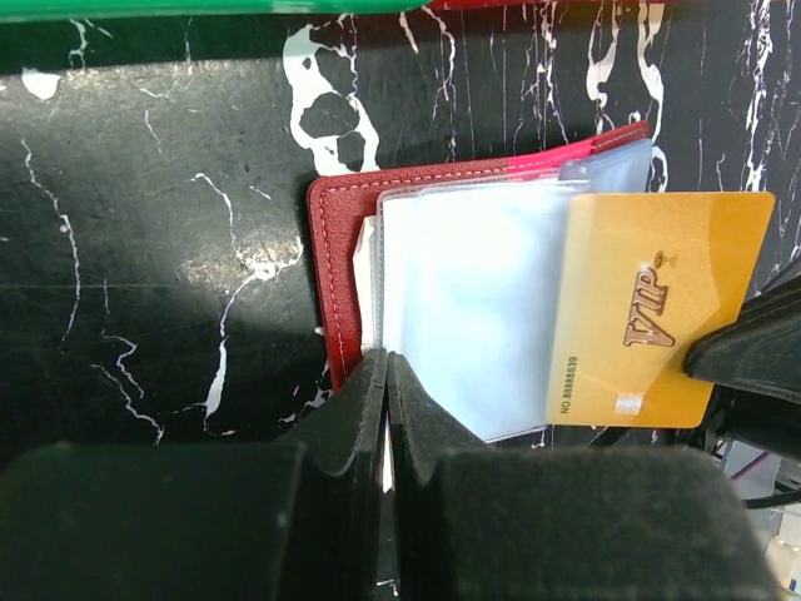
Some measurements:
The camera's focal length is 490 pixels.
If the wrist turned the camera away from the gold vip card at pixel (652, 313), would it be turning right or left?
left
Turning the photo 90 degrees so its right edge becomes the bottom, would the gold vip card at pixel (652, 313) be above or below the gripper?
below
